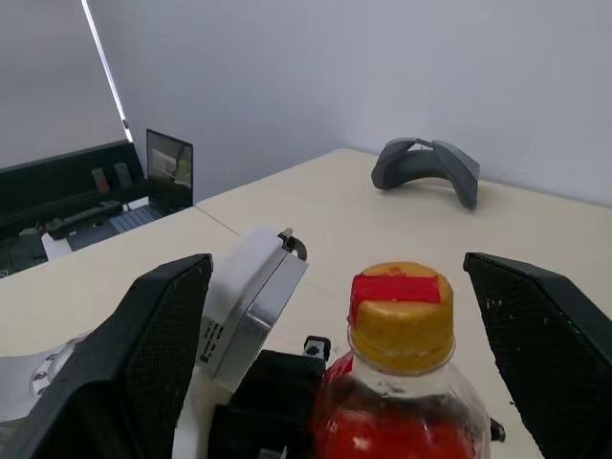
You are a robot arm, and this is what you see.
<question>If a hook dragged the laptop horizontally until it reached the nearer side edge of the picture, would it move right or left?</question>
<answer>Left.</answer>
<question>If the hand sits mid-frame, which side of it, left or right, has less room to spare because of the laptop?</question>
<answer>Left.</answer>
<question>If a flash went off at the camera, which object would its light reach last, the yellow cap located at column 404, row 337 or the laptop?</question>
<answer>The laptop.</answer>
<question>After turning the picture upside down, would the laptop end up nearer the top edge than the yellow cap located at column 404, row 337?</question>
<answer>No.</answer>
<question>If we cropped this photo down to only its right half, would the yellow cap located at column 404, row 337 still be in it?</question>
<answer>Yes.</answer>
